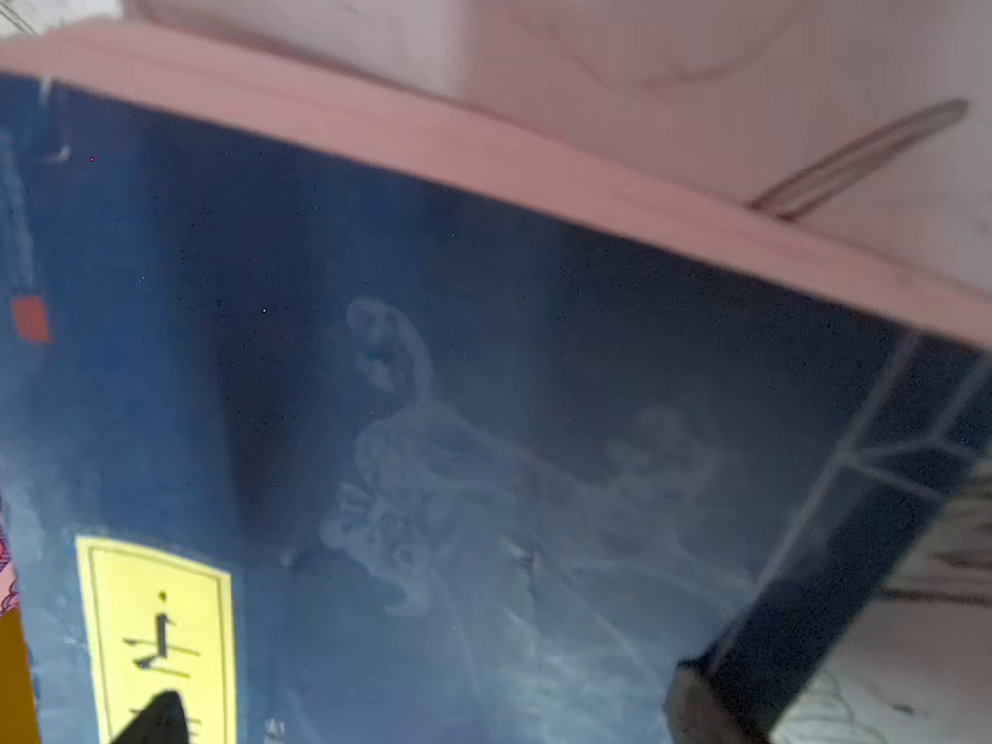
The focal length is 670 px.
[request] The yellow label located at (160, 612) right of hand?
[reply] no
[request] Toward the navy book located at (448, 427) in the image: is the yellow label located at (160, 612) moved up or down?
[reply] up
[request] For the yellow label located at (160, 612) to end up at the navy book located at (448, 427), does it shift right or left?
[reply] right
